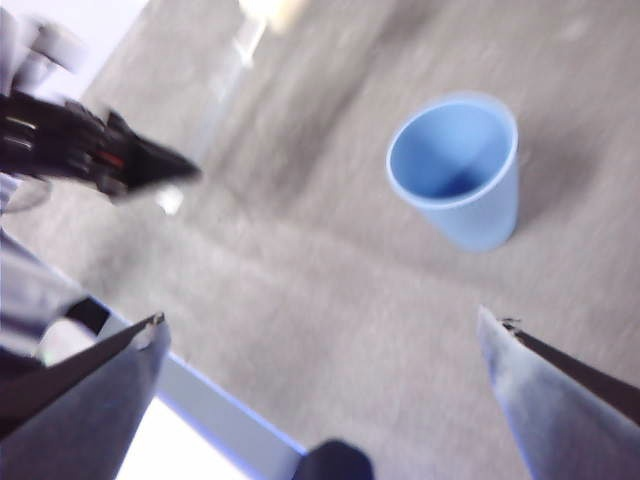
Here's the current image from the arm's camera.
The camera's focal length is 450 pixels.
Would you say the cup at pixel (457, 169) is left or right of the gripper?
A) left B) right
B
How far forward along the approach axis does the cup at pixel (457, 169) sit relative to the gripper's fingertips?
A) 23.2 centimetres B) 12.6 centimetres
A
